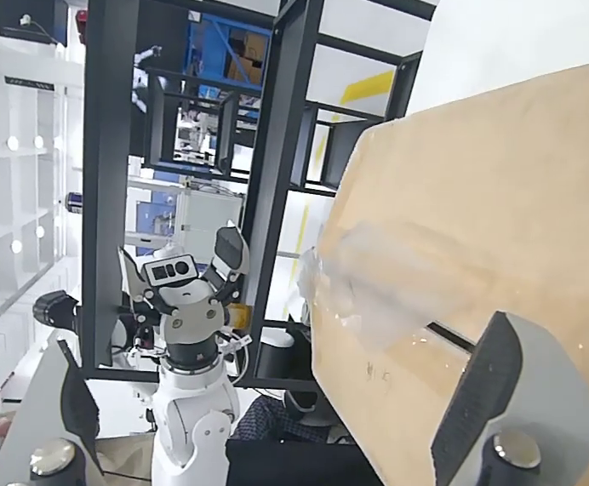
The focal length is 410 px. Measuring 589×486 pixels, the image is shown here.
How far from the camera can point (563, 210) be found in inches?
6.41

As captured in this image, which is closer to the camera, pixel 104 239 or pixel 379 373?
pixel 379 373

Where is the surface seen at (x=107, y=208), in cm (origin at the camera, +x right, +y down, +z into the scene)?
(-36.0, -5.9, 80.4)

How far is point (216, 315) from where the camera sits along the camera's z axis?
1.463ft

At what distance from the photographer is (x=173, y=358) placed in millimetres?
449

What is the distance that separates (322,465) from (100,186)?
2.556 feet

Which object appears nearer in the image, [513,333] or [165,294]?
[513,333]

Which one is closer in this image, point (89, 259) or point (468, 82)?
point (468, 82)

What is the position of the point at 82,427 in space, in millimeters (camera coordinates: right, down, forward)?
(-49, 43, 90)

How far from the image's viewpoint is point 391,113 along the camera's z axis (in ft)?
3.57

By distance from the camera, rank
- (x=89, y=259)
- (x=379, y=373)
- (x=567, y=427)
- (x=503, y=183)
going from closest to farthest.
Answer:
(x=567, y=427), (x=503, y=183), (x=379, y=373), (x=89, y=259)

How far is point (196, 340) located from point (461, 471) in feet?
1.31

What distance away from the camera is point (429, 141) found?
26.9cm

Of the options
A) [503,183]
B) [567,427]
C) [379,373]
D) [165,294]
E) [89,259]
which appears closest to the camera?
[567,427]

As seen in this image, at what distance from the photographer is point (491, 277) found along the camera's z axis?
193 millimetres

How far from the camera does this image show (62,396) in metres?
0.09

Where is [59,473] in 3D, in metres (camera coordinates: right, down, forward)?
(-0.043, 0.042, 0.069)

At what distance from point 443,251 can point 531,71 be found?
292mm

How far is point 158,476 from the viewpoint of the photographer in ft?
1.64

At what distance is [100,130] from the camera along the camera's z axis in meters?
0.71

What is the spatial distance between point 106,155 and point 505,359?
0.81 metres

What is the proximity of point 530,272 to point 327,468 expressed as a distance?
0.93 metres

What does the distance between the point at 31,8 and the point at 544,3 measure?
14.026 ft
